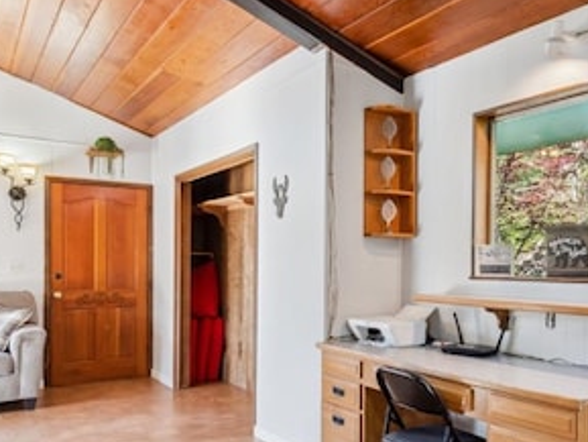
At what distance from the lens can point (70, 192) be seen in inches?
257

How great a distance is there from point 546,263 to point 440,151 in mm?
970

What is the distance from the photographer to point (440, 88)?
3638 millimetres

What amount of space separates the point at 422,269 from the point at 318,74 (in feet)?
4.34

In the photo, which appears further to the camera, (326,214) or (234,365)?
(234,365)

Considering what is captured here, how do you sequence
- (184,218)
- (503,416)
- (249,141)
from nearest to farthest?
1. (503,416)
2. (249,141)
3. (184,218)

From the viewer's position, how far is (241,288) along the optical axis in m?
6.19

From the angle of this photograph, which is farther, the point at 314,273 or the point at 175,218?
the point at 175,218

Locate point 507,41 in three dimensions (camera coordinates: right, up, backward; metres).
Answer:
(1.12, 0.93, -3.20)

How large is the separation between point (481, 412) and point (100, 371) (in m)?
4.88

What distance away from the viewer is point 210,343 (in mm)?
6337

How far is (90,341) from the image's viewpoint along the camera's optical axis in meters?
6.48

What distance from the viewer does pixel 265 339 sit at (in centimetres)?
442

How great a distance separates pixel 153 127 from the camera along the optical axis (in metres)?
6.66

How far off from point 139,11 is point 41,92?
8.84ft

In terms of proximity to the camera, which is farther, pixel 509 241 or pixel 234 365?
pixel 234 365

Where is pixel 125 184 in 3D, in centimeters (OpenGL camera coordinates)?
(-166, 35, -675)

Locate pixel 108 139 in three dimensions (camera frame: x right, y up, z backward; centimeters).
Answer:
(-176, 78, -660)

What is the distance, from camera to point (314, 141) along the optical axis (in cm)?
386

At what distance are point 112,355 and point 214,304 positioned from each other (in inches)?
45.0

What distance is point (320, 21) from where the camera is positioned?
3.68 m

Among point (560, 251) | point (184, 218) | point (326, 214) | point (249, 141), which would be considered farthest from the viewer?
point (184, 218)

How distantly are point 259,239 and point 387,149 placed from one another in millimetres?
1285
